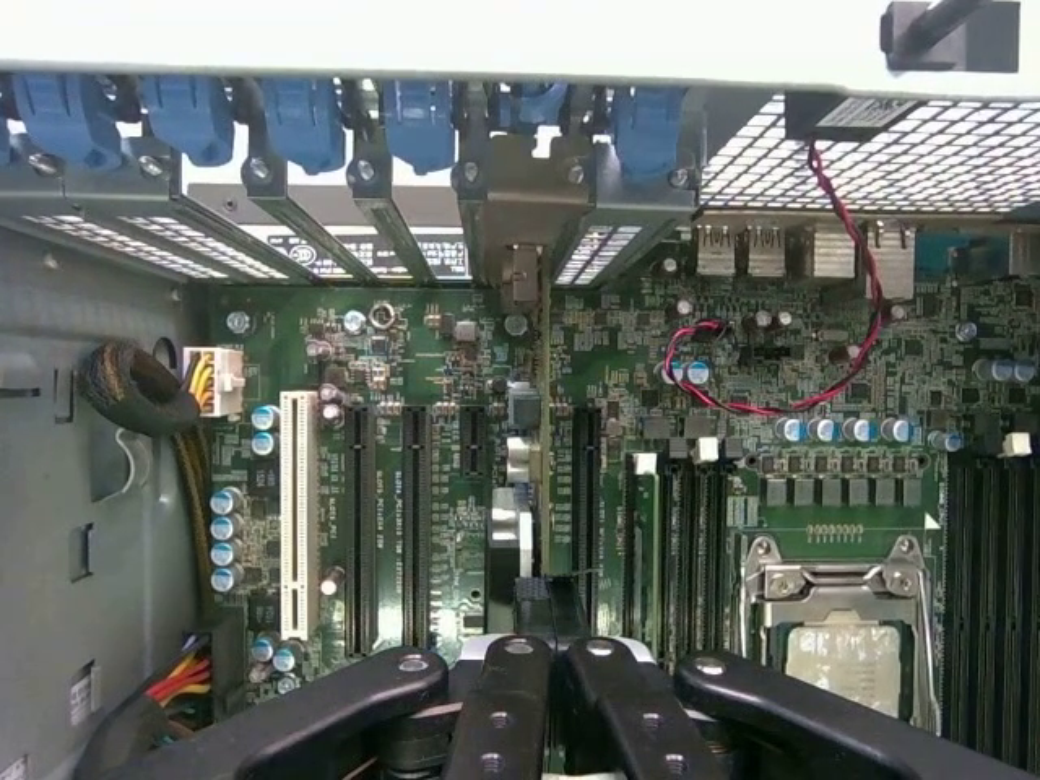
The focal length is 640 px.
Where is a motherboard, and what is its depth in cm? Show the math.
Pixel: (413, 421)
Edge pixels: (215, 485), (956, 485)
Size in the image = 956 - 215 = 741 px
True size ≈ 27.6 cm
Distance from the camera = focal length · true size / size in the image = 640 · 27.6 / 741 = 23.8 cm
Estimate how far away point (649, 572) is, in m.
0.236
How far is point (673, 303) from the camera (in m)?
0.235
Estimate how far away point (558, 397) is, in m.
0.235
